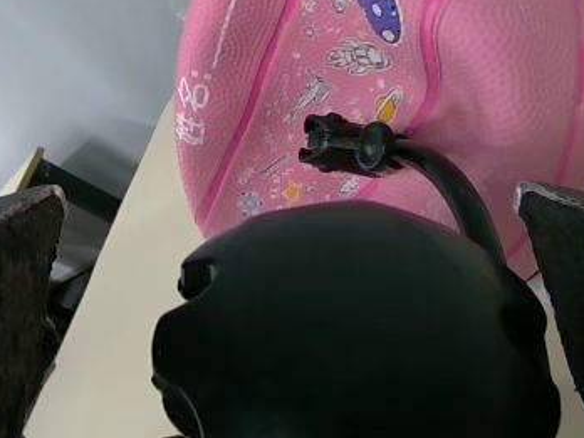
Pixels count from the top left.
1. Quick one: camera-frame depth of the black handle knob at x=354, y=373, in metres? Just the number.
0.068
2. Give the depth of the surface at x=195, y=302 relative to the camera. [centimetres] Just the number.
7.7
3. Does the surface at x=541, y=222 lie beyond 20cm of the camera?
No.
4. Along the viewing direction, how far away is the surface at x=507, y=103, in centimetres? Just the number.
18.2
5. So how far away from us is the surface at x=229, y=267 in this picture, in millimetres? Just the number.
79
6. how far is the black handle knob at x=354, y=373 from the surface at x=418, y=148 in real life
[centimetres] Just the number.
13.6
